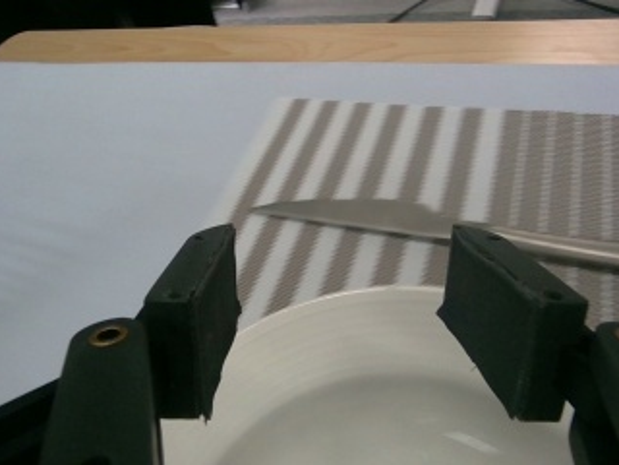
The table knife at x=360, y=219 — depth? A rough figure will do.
Around 22 cm
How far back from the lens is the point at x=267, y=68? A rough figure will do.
Around 33 cm
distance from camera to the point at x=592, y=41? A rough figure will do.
Around 29 cm
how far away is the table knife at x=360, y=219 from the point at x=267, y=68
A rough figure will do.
Around 17 cm
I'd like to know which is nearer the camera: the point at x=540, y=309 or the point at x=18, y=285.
The point at x=540, y=309
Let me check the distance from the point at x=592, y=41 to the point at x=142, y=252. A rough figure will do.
Around 33 cm
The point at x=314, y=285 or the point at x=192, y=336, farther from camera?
The point at x=314, y=285
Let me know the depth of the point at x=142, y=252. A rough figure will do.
Around 25 cm
